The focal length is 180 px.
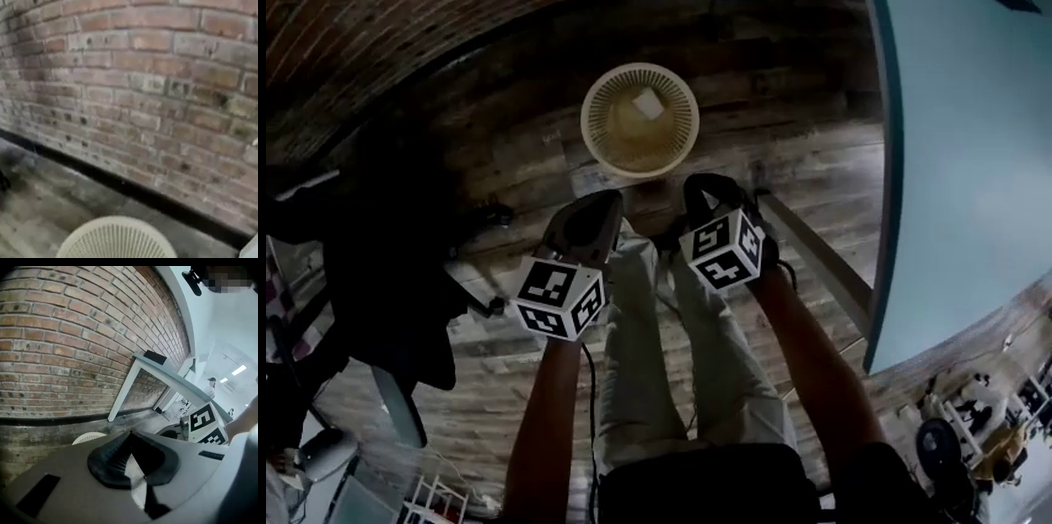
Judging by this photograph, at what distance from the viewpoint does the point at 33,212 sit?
27.85 inches

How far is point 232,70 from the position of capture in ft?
1.44

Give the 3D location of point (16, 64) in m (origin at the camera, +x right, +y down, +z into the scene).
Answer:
(-0.532, -0.350, 0.853)

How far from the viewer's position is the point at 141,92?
593 millimetres

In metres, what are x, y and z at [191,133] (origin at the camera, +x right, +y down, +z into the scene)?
(0.183, 0.007, 0.555)

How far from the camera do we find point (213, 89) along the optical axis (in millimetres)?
480

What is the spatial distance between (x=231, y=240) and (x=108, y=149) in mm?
605

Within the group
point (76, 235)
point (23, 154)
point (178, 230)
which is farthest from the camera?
point (23, 154)

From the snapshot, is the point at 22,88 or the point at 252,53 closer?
the point at 252,53

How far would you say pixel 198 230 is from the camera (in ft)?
2.10

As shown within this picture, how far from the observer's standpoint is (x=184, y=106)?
538 mm

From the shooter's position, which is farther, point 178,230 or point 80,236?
point 178,230

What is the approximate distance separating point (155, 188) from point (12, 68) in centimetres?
90.8

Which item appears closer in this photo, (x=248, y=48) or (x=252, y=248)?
(x=248, y=48)

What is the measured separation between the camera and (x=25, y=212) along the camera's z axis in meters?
0.70

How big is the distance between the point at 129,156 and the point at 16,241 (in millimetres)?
588

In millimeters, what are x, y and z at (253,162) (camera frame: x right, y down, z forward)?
(350, 72, 474)

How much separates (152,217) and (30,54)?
883mm

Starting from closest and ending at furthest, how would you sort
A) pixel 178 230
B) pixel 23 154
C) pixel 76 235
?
pixel 76 235 → pixel 178 230 → pixel 23 154

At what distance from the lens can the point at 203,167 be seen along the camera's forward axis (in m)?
0.57

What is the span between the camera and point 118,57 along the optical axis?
1.919ft

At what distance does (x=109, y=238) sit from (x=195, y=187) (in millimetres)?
350

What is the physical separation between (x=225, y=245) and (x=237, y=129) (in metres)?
0.46
